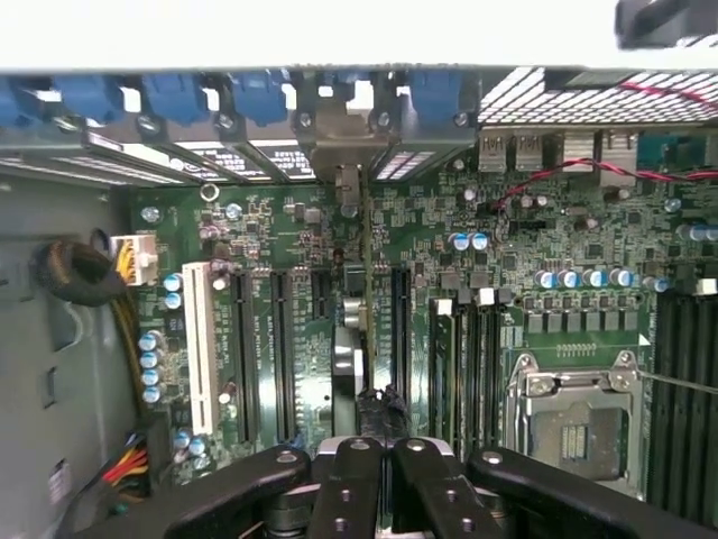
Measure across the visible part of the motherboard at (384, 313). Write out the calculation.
True size ≈ 27.7 cm
Edge pixels: (139, 305), (660, 322)
Size in pixels = √((660 − 139)² + (322 − 305)²) = 521 px
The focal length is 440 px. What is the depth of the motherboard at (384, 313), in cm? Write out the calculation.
Distance = focal length × true size ÷ size in pixels = 440 × 27.7 ÷ 521 = 23.4 cm
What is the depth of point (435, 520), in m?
0.077
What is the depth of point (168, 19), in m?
0.072
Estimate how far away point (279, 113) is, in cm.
10.7
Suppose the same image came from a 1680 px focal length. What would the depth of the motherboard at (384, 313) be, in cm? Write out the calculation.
Distance = focal length × true size ÷ size in pixels = 1680 × 27.7 ÷ 521 = 89.3 cm
